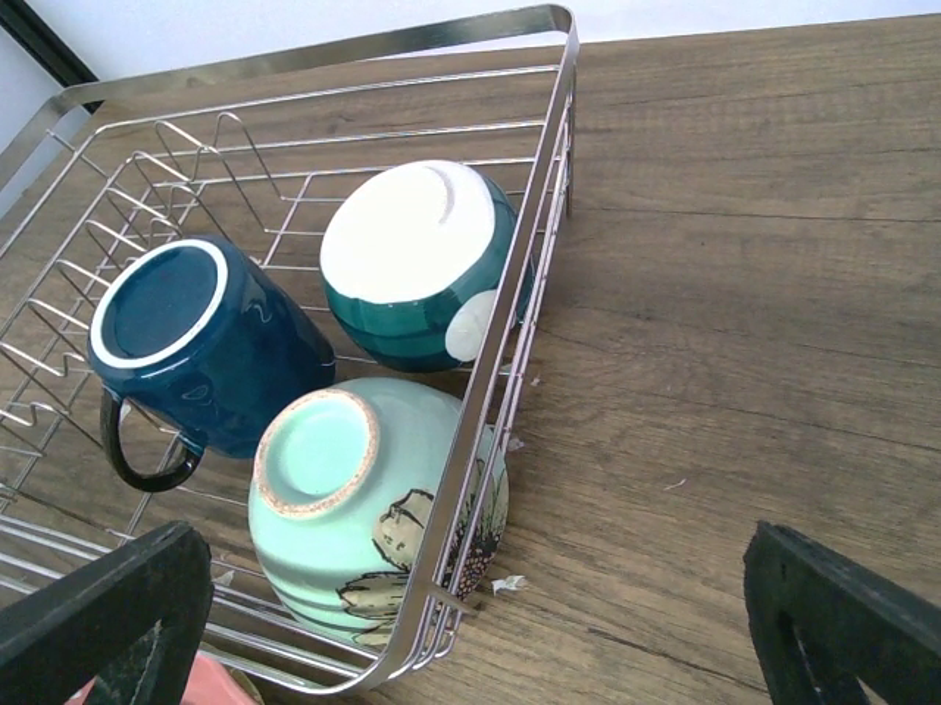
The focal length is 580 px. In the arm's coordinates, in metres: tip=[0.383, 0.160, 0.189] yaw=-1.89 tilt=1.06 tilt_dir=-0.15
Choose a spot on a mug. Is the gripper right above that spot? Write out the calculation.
Mug: at (208, 337)
Going straight down, the gripper lands at: (602, 663)
Offset right in the image ≈ -0.137 m
Offset up in the image ≈ 0.116 m
Image right, in the arm's axes = (cos(yaw), sin(yaw)) = (cos(-1.89), sin(-1.89)) = (-0.314, -0.949)
Image up, in the arm's axes = (-sin(yaw), cos(yaw)) = (0.949, -0.314)
Move = offset right · image right + offset up · image up = -0.137 · (-0.314, -0.949) + 0.116 · (0.949, -0.314) = (0.153, 0.094) m
Goal = tip + move = (0.383, 0.160) + (0.153, 0.094) = (0.536, 0.254) m
Distance to move = √(0.153² + 0.094²) = 0.180 m
Lined up (within 0.02 m)? 0.180 ≥ 0.02, so no
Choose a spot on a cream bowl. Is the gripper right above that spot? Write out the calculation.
Cream bowl: at (418, 263)
Going straight down, the gripper lands at: (602, 663)
Offset right in the image ≈ -0.054 m
Offset up in the image ≈ 0.156 m
Image right, in the arm's axes = (cos(yaw), sin(yaw)) = (cos(-1.89), sin(-1.89)) = (-0.314, -0.949)
Image up, in the arm's axes = (-sin(yaw), cos(yaw)) = (0.949, -0.314)
Move = offset right · image right + offset up · image up = -0.054 · (-0.314, -0.949) + 0.156 · (0.949, -0.314) = (0.165, 0.002) m
Goal = tip + move = (0.383, 0.160) + (0.165, 0.002) = (0.548, 0.162) m
Distance to move = √(0.165² + 0.002²) = 0.165 m
Lined up (within 0.02 m)? 0.165 ≥ 0.02, so no
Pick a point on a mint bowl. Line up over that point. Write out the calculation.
Mint bowl: at (366, 500)
Going straight down, the gripper lands at: (602, 663)
Offset right in the image ≈ -0.069 m
Offset up in the image ≈ 0.048 m
Image right, in the arm's axes = (cos(yaw), sin(yaw)) = (cos(-1.89), sin(-1.89)) = (-0.314, -0.949)
Image up, in the arm's axes = (-sin(yaw), cos(yaw)) = (0.949, -0.314)
Move = offset right · image right + offset up · image up = -0.069 · (-0.314, -0.949) + 0.048 · (0.949, -0.314) = (0.067, 0.050) m
Goal = tip + move = (0.383, 0.160) + (0.067, 0.050) = (0.450, 0.210) m
Distance to move = √(0.067² + 0.050²) = 0.084 m
Lined up to begin with (within 0.02 m)? 0.084 ≥ 0.02, so no
